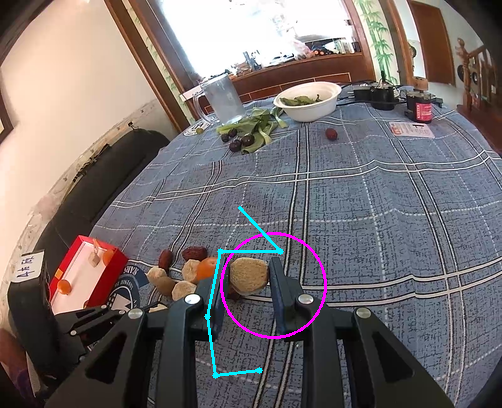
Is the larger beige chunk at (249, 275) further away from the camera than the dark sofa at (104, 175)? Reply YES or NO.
NO.
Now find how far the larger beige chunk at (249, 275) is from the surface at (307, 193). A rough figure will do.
14 cm.
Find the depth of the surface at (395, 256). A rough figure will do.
13 cm.
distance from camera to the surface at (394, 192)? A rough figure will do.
17 cm.
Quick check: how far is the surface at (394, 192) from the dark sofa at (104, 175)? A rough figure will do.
134 cm.
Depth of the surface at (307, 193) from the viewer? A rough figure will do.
22 cm.
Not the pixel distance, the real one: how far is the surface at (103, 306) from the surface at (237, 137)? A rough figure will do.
41 cm.
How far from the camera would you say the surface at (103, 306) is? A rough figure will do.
15 cm.
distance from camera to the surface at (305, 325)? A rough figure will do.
7 cm.
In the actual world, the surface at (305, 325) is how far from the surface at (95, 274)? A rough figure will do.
38 cm.
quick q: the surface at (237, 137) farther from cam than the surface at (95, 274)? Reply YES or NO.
YES.
